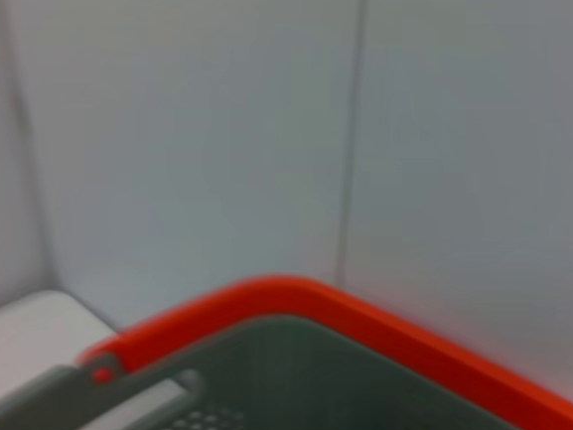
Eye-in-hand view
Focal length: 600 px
Relative to the camera, is the point at (67, 80) nearer than the point at (278, 239)? Answer in JSON.
Answer: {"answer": false}
Can you tell me whether the point at (229, 297) or the point at (489, 71) is closer to the camera? Answer in JSON.
Answer: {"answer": "point at (489, 71)"}
What's the as-the-crow-flies distance from the point at (278, 239) to the point at (208, 274), in centimeters? Answer in JSON.
Answer: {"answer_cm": 9.6}
Quick sanity check: the point at (543, 25) more than 10 centimeters out from the camera? Answer in JSON.
Answer: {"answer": true}
How far apart are the point at (543, 25) and the point at (489, 71) in real space, point to point, in centimeters? Answer in JSON.
Answer: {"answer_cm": 2.9}
The point at (208, 274) further away than the point at (423, 352)? Answer in JSON.
Answer: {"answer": true}
